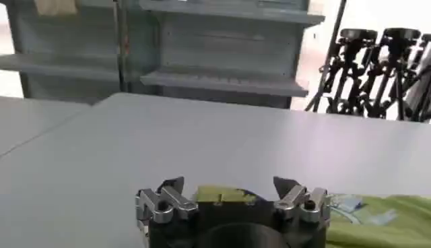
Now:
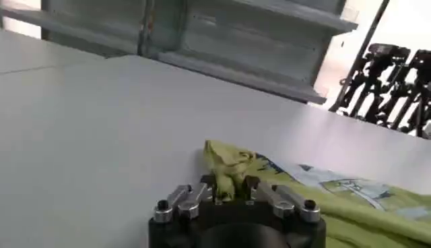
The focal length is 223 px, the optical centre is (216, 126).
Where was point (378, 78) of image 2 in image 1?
[354, 61]
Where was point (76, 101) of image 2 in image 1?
[78, 167]
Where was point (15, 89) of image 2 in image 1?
[20, 169]
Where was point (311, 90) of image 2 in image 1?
[293, 84]
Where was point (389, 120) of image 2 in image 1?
[371, 97]
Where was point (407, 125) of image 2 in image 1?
[389, 99]
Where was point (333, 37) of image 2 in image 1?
[305, 29]
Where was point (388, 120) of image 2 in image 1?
[370, 97]
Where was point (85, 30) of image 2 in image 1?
[63, 67]
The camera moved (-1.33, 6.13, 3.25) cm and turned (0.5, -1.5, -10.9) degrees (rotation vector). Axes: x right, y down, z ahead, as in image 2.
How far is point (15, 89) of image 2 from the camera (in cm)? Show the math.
Match in image 1: (20, 169)
Lens distortion: small
Corrected for the turn = (20, 169) rotated by (-0.5, 1.5, 10.9) degrees = (25, 134)
Disparity in y = 134 − 89 = 45 px
Pixels from centre = 134 − 126 = 8 px
Depth = (focal length × move down − pixels from centre × move ahead) ÷ disparity = (223 × 6.13 − 8 × 3.25) ÷ 45 = (1366.99 − 26) ÷ 45 = 1340.99 ÷ 45 = 29.8 cm
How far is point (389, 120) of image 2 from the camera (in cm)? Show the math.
Match in image 1: (371, 97)
Lens distortion: small
Corrected for the turn = (371, 97) rotated by (-0.5, 1.5, 10.9) degrees = (382, 129)
Disparity in y = 129 − 120 = 9 px, too small to triangulate
Estimated depth ≈ 129.5 cm
